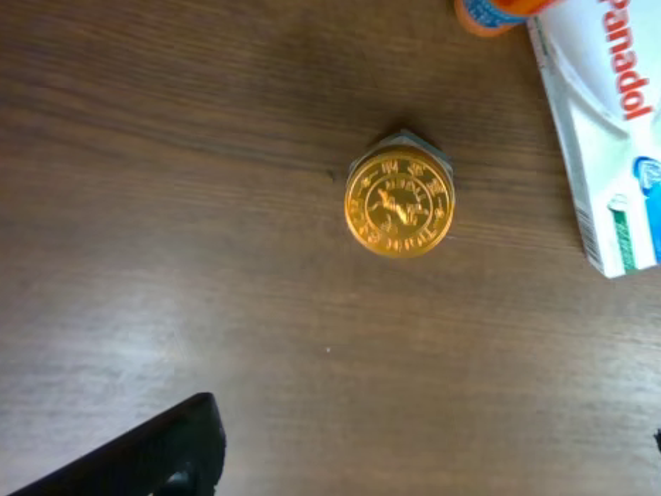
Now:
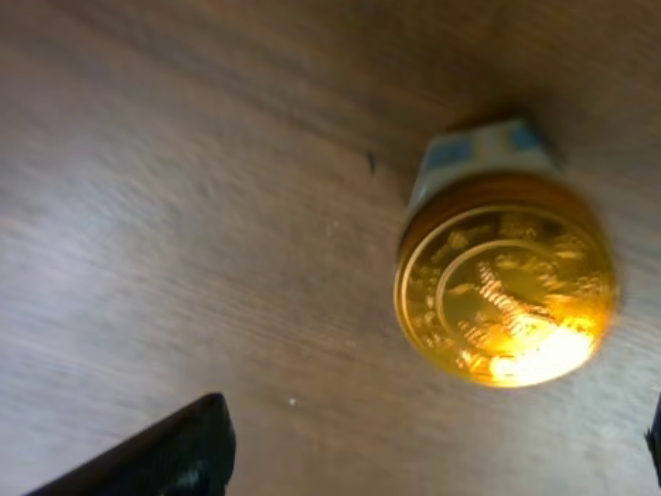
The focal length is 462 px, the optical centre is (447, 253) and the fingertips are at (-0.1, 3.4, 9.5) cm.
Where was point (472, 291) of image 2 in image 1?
[380, 205]
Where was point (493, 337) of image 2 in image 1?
[398, 228]
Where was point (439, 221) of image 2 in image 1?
[356, 176]
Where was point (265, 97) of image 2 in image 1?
[263, 156]
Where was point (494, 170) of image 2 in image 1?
[376, 147]
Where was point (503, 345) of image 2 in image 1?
[404, 231]
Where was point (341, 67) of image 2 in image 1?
[300, 127]
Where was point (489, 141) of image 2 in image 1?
[384, 141]
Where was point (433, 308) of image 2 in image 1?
[366, 220]
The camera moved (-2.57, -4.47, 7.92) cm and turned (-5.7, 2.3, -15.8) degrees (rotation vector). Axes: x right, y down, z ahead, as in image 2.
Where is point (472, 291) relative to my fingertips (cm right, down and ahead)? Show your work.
Match in image 1: (380, 205)
Lens distortion: small
With the camera's turn undone = (380, 205) rotated by (5.7, -2.3, 15.8) degrees = (382, 139)
Parallax in y = 139 - 291 = -152 px
Pixels from centre = 139 - 253 = -114 px
Depth = (focal length · move down - pixels from centre · move ahead) / parallax = (462 · (-4.47) - (-114) · 7.92) / (-152) = (-2065.14 - (-902.88)) / (-152) = -1162.26 / (-152) = 7.6 cm
Right of the camera = (x - centre x) · depth / focal length = (472 - 447) · 7.6 / 462 = 0.4 cm
Down from the camera = (y - centre y) · depth / focal length = (291 - 253) · 7.6 / 462 = 0.6 cm
From the fingertips = (right, down, depth) - fingertips = (0.4, 0.6, 7.6) - (-0.1, 3.4, 9.5) = (0.5, -2.8, -1.9) cm
Between the fingers? no
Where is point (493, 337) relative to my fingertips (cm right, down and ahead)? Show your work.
Match in image 1: (398, 228)
Lens distortion: small
With the camera's turn undone = (398, 228) rotated by (5.7, -2.3, 15.8) degrees = (394, 167)
Parallax in y = 167 - 337 = -170 px
Pixels from centre = 167 - 253 = -86 px
Depth = (focal length · move down - pixels from centre · move ahead) / parallax = (462 · (-4.47) - (-86) · 7.92) / (-170) = (-2065.14 - (-681.12)) / (-170) = -1384.02 / (-170) = 8.1 cm
Right of the camera = (x - centre x) · depth / focal length = (493 - 447) · 8.1 / 462 = 0.8 cm
Down from the camera = (y - centre y) · depth / focal length = (337 - 253) · 8.1 / 462 = 1.5 cm
From the fingertips = (right, down, depth) - fingertips = (0.8, 1.5, 8.1) - (-0.1, 3.4, 9.5) = (0.9, -1.9, -1.4) cm
Between the fingers? no
